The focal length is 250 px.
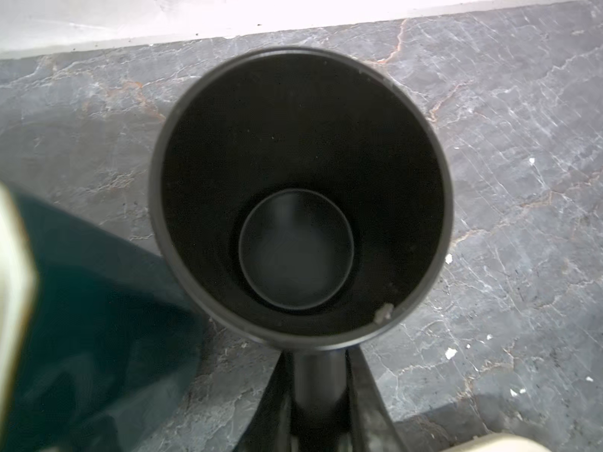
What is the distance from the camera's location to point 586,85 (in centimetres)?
20.0

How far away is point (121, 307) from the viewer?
0.221 ft

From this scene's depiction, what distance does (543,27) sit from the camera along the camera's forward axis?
0.223 metres

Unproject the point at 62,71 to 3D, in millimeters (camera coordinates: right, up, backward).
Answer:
(-186, 114, -210)

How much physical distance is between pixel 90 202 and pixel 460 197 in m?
0.249

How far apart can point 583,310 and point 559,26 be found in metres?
0.262

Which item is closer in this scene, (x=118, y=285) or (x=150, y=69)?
(x=118, y=285)

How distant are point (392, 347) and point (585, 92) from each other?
0.270 metres

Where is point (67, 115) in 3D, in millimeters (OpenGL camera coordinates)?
(-170, 76, -197)

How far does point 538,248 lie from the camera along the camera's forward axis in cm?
15.8

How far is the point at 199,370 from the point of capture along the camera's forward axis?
0.472 ft

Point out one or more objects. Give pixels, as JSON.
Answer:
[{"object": "black mug", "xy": [300, 117]}]

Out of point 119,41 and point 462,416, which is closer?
point 462,416

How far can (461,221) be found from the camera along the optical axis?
0.165 meters

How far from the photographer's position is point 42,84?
20.6cm

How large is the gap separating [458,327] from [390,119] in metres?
0.128

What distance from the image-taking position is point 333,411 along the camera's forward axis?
0.067 m
